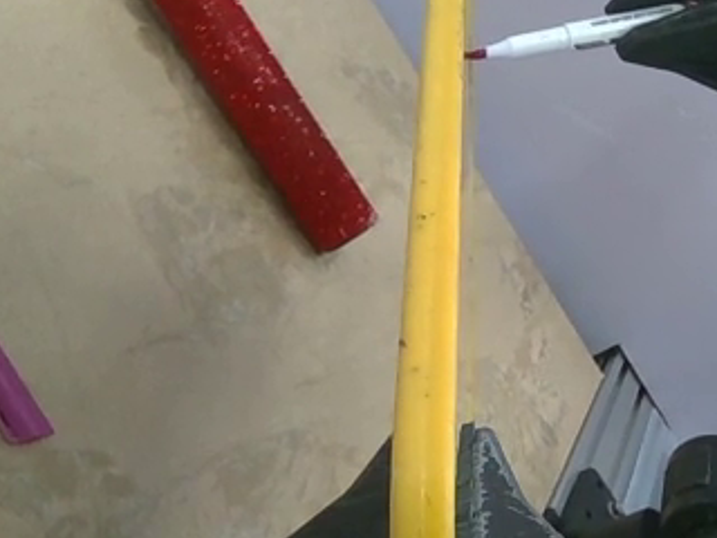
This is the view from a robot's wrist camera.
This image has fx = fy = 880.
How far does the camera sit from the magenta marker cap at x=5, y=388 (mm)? 327
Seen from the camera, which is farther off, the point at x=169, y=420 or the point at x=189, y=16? point at x=189, y=16
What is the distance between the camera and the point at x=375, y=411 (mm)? 492
